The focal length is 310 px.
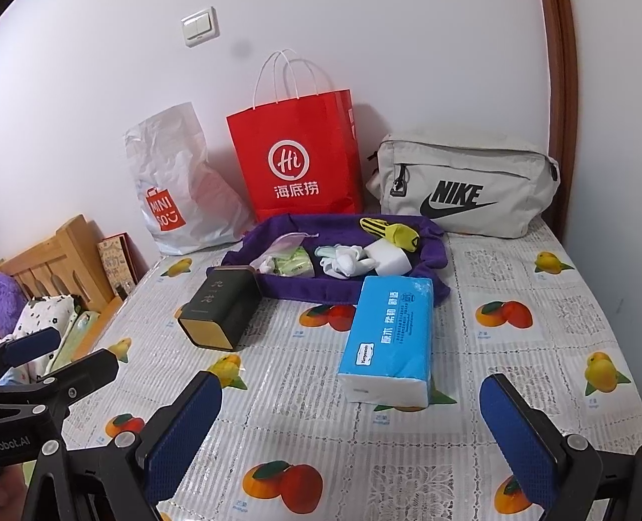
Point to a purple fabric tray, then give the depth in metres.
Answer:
(335, 294), 0.438 metres

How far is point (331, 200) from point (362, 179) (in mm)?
106

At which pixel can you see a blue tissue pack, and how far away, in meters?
(390,332), 0.304 meters

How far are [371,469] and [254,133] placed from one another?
581mm

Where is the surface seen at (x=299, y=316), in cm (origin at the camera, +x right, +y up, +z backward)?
(-3.2, -8.0, -44.2)

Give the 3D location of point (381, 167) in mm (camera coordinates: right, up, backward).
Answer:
(117, 188, -587)

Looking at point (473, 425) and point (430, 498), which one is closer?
point (430, 498)

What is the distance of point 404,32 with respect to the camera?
19.84 inches

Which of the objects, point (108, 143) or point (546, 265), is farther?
point (108, 143)

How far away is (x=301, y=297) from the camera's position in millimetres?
461

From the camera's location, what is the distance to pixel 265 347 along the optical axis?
40.4 centimetres

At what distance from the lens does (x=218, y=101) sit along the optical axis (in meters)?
0.648

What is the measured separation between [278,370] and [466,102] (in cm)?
64.5

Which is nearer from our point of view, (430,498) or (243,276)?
(430,498)

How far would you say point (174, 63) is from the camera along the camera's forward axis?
597 mm

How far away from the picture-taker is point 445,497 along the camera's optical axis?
0.636ft

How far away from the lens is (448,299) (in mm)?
403

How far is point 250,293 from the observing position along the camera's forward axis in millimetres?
453

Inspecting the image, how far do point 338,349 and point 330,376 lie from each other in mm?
42
